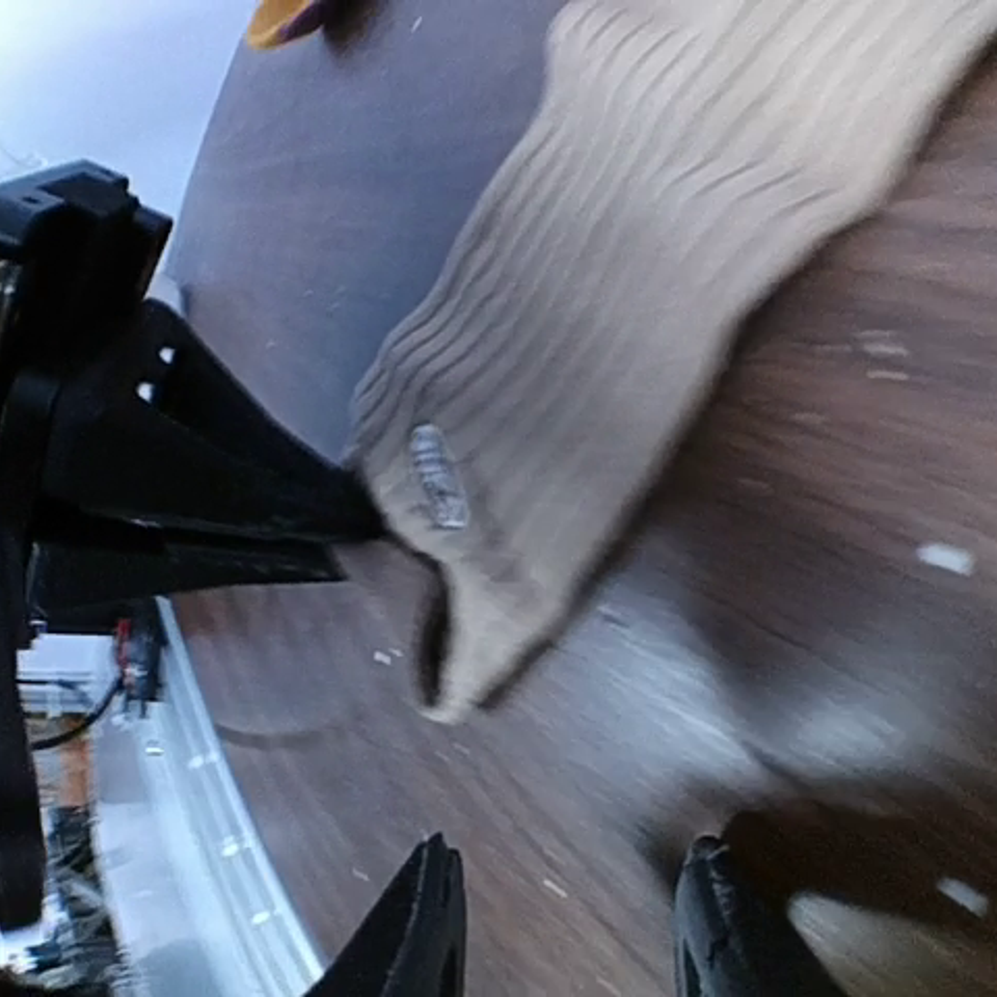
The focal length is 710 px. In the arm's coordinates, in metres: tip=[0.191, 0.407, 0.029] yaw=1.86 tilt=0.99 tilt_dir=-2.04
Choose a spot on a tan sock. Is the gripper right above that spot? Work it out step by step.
Tan sock: pixel (709, 136)
Spot straight below the gripper: (647, 845)
Offset right in the picture ≈ 0.025 m
Offset up in the picture ≈ 0.113 m
Picture right, in the arm's axes = (cos(yaw), sin(yaw)) = (cos(1.86), sin(1.86)) = (-0.285, 0.958)
Picture up, in the arm's axes = (-sin(yaw), cos(yaw)) = (-0.958, -0.285)
Move = offset right × picture right + offset up × picture up = 0.025 × (-0.285, 0.958) + 0.113 × (-0.958, -0.285) = (-0.115, -0.008) m
Target = tip + move = (0.191, 0.407) + (-0.115, -0.008) = (0.076, 0.399) m
Length of the move = √((-0.115)² + (-0.008)²) = 0.115 m
Lined up (within 0.02 m)? 0.115 ≥ 0.02, so no
